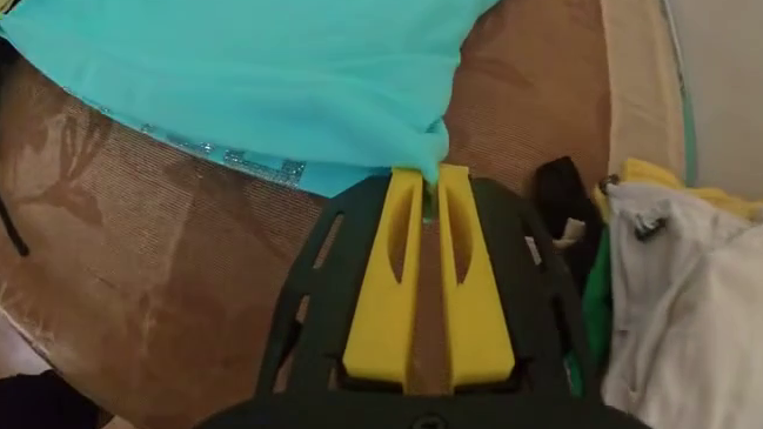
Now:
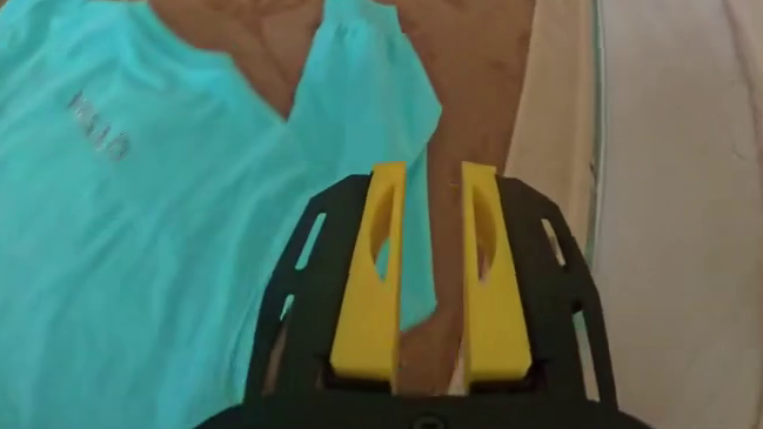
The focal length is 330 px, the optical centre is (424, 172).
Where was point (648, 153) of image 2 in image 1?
out of view
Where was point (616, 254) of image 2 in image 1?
[699, 70]
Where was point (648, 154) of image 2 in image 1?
out of view
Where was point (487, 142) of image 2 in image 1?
out of view
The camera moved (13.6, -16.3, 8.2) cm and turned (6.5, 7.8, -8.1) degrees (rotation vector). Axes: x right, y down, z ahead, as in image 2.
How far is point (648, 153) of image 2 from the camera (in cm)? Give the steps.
Match in image 1: out of view, so can't triangulate
Estimated depth ≈ 40.6 cm
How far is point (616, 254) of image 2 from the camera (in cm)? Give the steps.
Match in image 1: (699, 70)
Lens distortion: too large to triangulate
Estimated depth ≈ 38.9 cm
